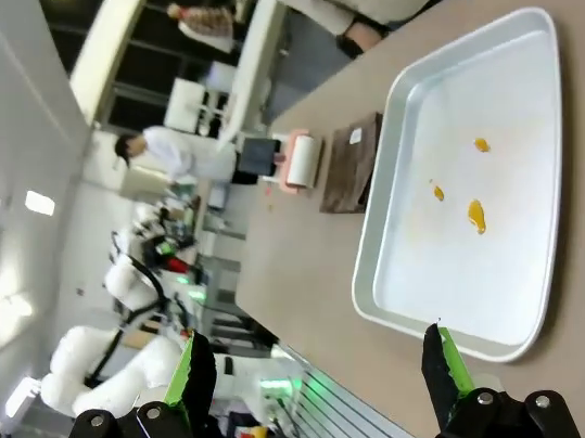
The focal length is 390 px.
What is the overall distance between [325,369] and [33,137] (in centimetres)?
373.7

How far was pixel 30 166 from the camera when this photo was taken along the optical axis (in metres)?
3.263

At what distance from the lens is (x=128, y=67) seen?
516.4 centimetres

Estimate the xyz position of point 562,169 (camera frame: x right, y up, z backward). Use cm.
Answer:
(24.0, 4.4, -29.3)

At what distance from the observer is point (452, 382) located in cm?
9.8

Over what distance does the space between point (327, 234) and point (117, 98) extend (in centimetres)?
543.6

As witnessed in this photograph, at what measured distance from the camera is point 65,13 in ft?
13.385

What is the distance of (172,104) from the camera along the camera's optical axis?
16.347ft

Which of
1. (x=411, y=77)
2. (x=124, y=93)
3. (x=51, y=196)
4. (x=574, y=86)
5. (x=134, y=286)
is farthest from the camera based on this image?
(x=124, y=93)

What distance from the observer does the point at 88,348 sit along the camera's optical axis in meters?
0.871

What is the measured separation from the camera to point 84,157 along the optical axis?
4839 mm

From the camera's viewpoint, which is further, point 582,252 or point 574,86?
point 574,86

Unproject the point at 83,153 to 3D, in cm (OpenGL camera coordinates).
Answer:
(-285.5, 89.5, -483.2)

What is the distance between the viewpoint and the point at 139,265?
1095 millimetres

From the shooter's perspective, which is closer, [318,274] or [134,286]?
[318,274]

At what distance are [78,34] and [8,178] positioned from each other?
100.96 inches

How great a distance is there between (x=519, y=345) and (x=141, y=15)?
6.246 m

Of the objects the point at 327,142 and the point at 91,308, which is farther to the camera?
the point at 91,308

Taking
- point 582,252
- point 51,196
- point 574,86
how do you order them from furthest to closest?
point 51,196 > point 574,86 > point 582,252

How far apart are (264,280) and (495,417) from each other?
92.1 centimetres

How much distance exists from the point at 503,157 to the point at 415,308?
7.84 inches

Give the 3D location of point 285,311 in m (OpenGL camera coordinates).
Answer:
(-0.014, -0.195, -0.819)

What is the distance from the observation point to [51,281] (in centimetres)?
446.6
